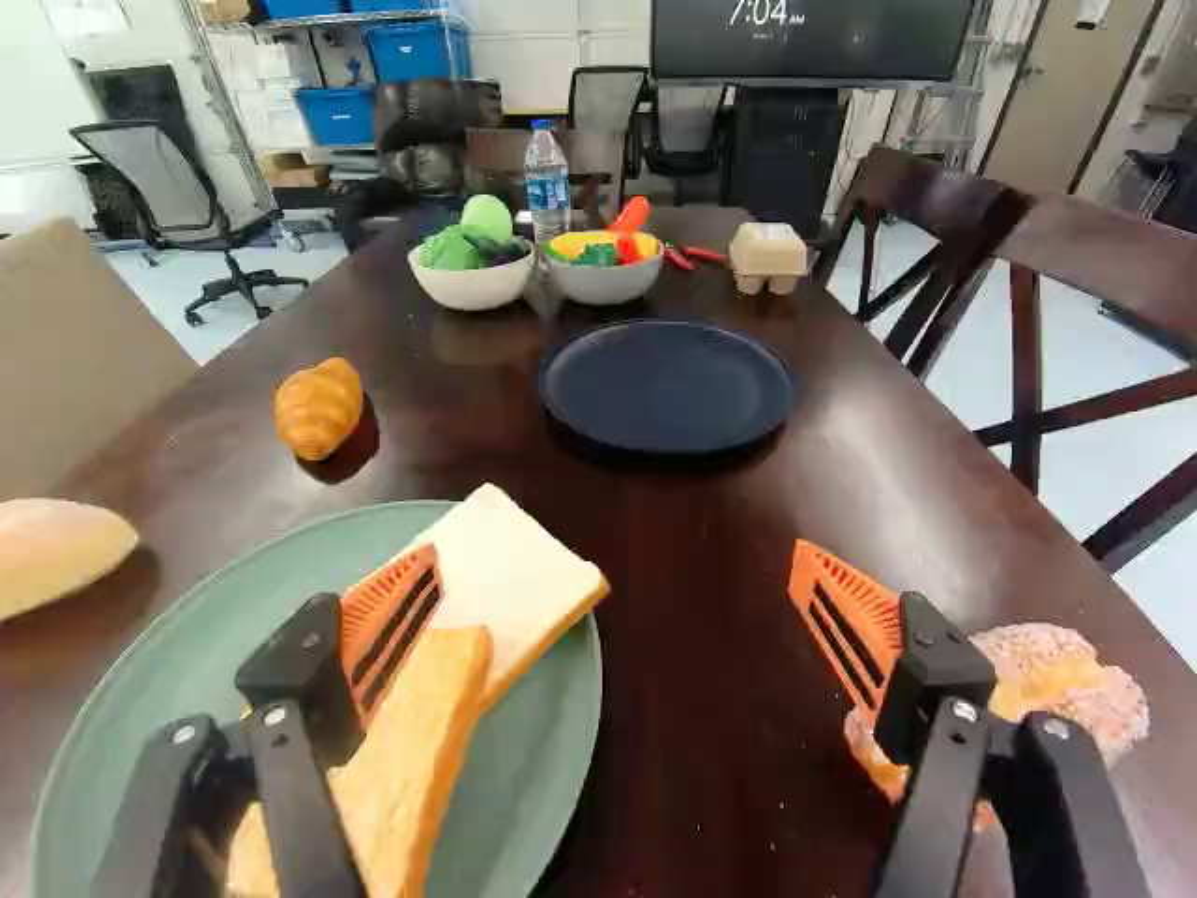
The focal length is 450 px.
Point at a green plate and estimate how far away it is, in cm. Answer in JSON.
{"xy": [225, 607], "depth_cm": 25.2}
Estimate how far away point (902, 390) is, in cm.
44.7
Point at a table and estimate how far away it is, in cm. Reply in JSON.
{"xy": [881, 449], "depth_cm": 37.5}
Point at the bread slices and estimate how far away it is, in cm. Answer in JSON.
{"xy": [515, 571], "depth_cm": 24.4}
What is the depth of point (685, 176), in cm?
310.6
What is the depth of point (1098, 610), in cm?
25.9
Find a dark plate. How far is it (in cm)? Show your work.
Location: (668, 390)
Edges: (539, 388), (793, 398)
Apparent span = √((793 − 539)² + (398 − 388)²) = 254 px
Actual span ≈ 24.1 cm
Depth = focal length × actual span / apparent span = 450 × 24.1 / 254 = 42.7 cm
